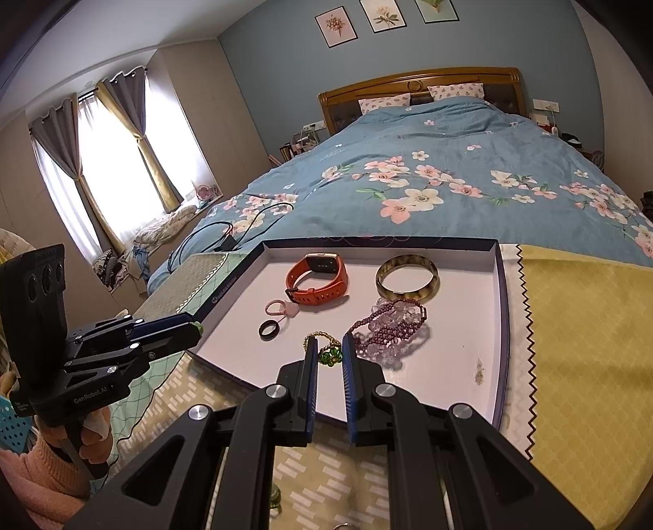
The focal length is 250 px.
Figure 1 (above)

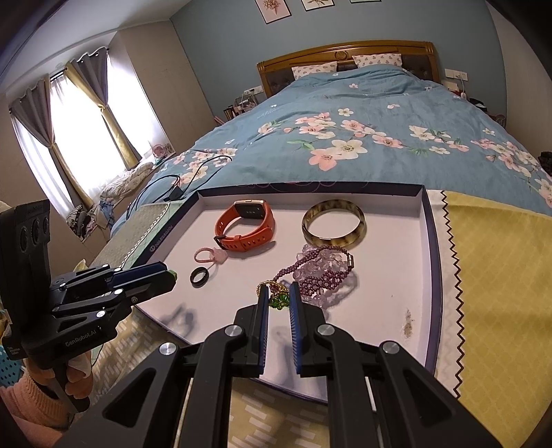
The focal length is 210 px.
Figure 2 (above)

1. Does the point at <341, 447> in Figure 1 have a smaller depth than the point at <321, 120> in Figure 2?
Yes
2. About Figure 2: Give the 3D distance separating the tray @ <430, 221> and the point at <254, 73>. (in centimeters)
258.5
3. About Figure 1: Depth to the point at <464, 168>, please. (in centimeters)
63.7
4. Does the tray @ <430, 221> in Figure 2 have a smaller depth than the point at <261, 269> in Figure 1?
Yes
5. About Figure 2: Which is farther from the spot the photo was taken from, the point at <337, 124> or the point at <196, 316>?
point at <337, 124>
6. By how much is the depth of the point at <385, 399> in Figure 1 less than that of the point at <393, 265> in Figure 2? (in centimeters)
8.0
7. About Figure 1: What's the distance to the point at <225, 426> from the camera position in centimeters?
6.8
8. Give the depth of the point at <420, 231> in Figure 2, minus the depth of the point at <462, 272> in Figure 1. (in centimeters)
-6.0
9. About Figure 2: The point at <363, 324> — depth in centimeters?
13.1
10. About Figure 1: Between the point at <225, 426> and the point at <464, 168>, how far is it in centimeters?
83.2
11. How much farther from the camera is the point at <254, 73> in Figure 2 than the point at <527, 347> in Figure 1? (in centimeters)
173.1
